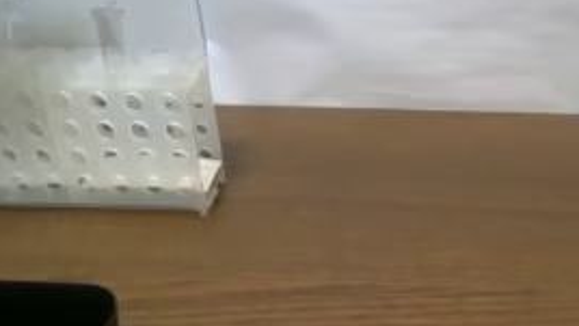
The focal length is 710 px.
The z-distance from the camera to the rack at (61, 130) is 48.4 cm.
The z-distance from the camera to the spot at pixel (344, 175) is 52.2 cm.
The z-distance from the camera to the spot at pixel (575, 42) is 56.7 cm.
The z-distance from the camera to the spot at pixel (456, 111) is 61.3 cm.
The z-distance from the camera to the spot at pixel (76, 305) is 34.8 cm.
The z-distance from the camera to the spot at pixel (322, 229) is 46.1 cm.
